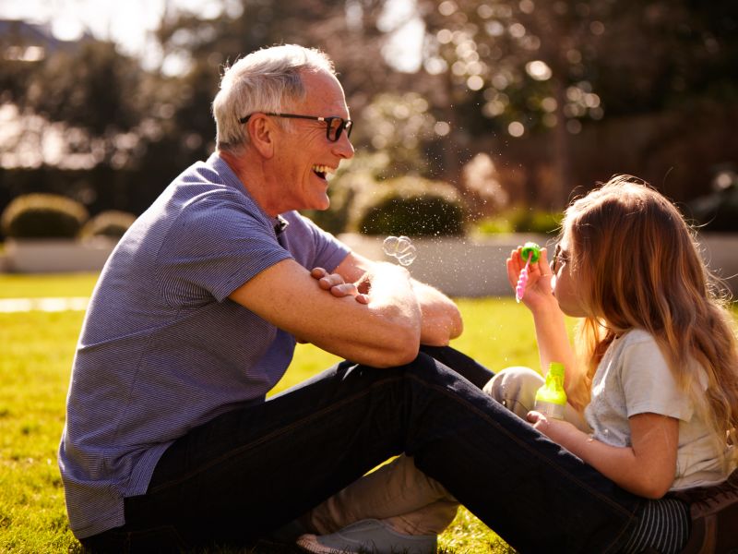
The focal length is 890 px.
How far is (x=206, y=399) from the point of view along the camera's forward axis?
7.50ft

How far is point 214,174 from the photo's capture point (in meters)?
2.43

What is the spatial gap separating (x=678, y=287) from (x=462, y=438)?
657 mm

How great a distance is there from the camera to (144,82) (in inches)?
1184

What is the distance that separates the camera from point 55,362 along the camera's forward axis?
6.07 m

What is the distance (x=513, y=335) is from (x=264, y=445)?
4.87m

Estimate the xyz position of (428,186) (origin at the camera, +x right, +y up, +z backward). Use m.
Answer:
(0.73, 1.12, -10.94)

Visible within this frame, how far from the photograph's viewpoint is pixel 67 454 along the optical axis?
91.3 inches

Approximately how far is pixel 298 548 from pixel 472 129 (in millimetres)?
22288

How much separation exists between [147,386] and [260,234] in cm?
48

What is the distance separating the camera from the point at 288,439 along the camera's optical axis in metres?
2.19

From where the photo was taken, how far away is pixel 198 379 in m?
2.30

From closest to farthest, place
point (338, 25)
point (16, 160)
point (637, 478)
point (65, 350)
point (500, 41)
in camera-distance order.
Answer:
point (637, 478)
point (65, 350)
point (500, 41)
point (338, 25)
point (16, 160)

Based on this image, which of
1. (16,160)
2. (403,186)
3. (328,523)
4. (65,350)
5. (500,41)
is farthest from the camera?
(16,160)

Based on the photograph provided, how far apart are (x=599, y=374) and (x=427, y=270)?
3.13m

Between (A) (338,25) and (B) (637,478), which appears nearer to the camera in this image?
(B) (637,478)

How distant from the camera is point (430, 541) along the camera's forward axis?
2471mm

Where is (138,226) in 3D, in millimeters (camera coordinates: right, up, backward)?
(-605, 132, -2328)

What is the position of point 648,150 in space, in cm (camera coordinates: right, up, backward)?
(555, 250, -1761)

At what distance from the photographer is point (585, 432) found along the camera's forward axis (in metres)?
2.50

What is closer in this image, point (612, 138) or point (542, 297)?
point (542, 297)

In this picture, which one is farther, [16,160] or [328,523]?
[16,160]

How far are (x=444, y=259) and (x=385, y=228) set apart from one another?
103 inches
